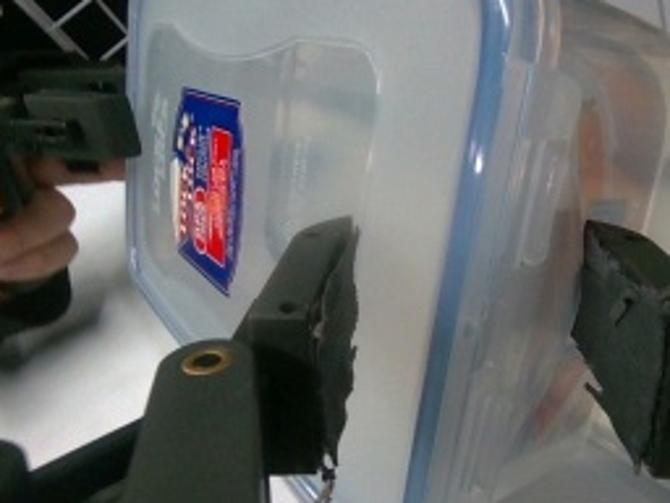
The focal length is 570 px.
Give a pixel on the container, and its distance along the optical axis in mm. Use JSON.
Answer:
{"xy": [380, 124], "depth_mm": 91}

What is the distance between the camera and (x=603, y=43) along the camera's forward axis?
0.302ft

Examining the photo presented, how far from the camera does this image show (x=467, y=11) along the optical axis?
74 mm

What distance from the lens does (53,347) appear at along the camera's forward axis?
361 mm

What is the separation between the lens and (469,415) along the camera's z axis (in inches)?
3.44

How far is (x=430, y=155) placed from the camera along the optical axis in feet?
0.268

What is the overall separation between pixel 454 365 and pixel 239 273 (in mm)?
100

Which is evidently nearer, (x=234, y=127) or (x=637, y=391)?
(x=637, y=391)

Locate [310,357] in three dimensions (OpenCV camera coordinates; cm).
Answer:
(-0.3, 1.3, 7.0)

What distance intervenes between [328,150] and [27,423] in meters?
0.286

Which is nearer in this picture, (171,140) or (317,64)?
(317,64)

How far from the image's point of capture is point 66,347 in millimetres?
352

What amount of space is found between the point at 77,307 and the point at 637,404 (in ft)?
1.194

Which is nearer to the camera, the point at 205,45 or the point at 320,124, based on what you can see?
the point at 320,124

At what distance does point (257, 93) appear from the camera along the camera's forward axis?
0.146 m

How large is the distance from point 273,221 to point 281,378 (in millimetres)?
79

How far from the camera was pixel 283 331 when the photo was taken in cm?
6.9

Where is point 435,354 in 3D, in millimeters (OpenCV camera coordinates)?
(15, 15, 84)
